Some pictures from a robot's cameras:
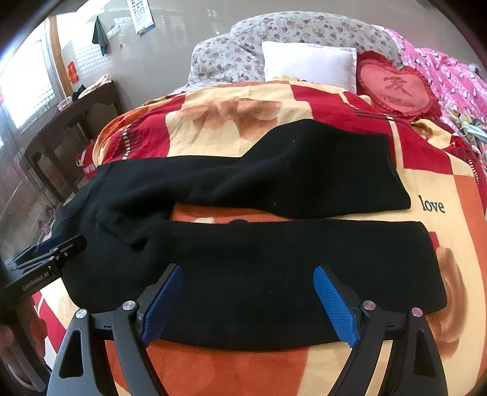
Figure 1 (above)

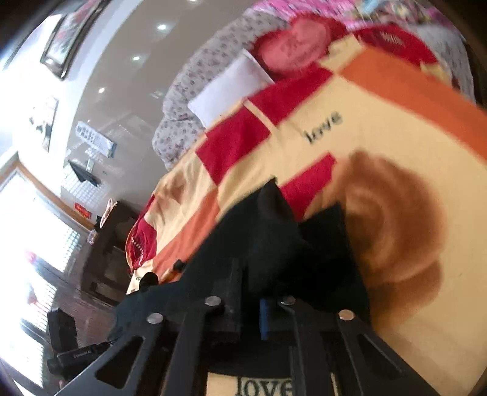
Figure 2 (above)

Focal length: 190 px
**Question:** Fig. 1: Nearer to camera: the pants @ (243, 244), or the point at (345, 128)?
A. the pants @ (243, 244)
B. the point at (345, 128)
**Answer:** A

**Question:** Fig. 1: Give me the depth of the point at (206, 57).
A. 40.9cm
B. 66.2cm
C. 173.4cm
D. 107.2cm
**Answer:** B

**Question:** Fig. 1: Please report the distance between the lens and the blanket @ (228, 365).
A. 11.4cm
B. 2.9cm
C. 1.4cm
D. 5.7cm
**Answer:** A

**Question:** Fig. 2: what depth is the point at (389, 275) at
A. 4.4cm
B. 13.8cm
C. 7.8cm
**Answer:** C

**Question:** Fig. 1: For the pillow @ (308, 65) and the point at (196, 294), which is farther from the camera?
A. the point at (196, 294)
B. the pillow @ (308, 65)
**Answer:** B

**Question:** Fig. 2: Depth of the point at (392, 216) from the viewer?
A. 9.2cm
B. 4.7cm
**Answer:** A

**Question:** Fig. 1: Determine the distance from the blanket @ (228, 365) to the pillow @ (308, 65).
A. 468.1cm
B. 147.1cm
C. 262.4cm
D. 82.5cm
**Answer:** D

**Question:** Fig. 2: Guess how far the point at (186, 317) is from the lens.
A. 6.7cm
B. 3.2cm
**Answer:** A

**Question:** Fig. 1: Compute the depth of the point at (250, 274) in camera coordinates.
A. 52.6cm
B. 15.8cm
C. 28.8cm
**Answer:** B

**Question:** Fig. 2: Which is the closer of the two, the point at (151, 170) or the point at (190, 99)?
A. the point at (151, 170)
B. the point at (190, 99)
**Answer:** B

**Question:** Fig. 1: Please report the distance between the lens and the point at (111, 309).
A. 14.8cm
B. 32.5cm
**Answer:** A

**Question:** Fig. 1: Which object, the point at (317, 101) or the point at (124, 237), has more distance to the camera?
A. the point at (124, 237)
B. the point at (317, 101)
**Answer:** B

